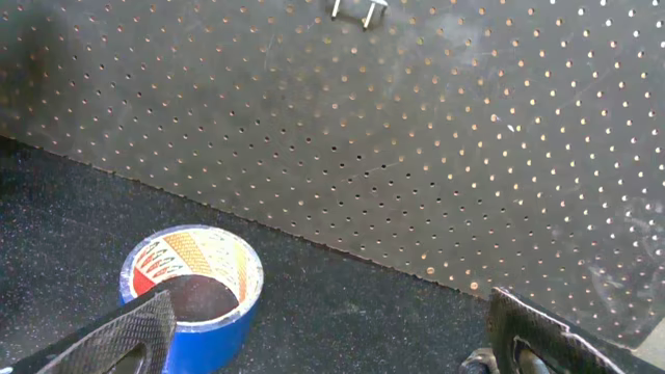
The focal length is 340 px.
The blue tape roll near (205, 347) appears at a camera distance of 0.20 meters.
